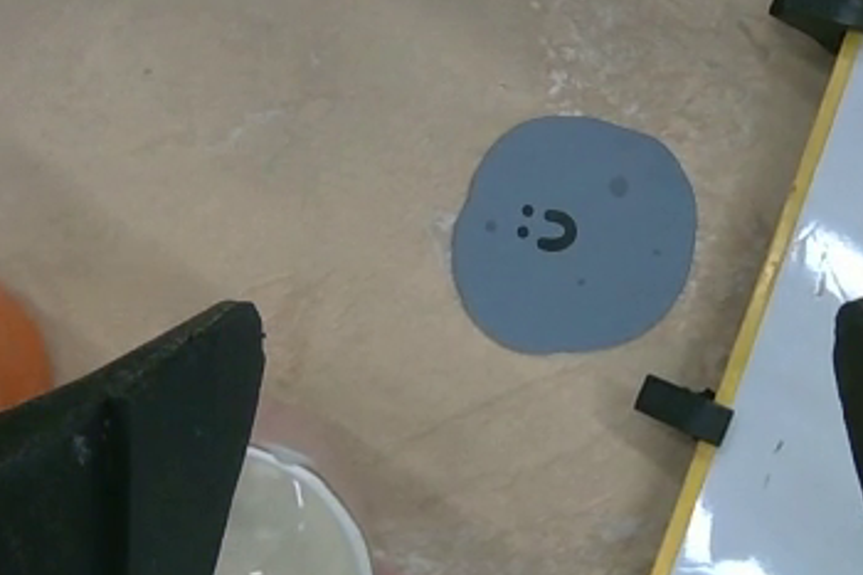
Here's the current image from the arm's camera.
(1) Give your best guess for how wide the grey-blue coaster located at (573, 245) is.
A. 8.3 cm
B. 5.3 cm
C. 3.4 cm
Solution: A
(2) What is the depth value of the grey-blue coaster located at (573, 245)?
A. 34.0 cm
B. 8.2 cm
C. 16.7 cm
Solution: A
